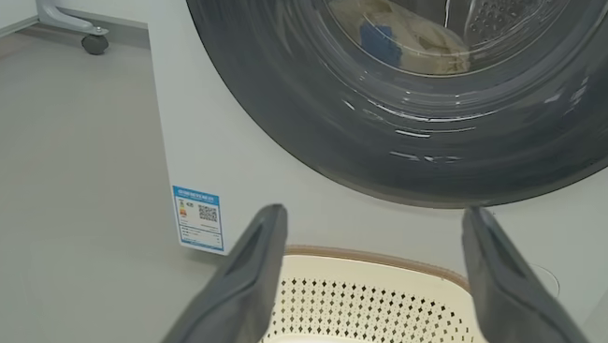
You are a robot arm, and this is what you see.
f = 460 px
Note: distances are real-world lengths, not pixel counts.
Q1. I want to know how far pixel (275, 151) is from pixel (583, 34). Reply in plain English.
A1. Pixel (583, 34) lies at a distance from pixel (275, 151) of about 35.5 cm.

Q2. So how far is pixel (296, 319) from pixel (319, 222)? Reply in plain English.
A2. The distance separating pixel (296, 319) and pixel (319, 222) is roughly 12.7 cm.

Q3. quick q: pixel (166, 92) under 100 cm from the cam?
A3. Yes.

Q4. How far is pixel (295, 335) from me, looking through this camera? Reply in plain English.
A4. The z-distance from the camera to pixel (295, 335) is 61.1 cm.

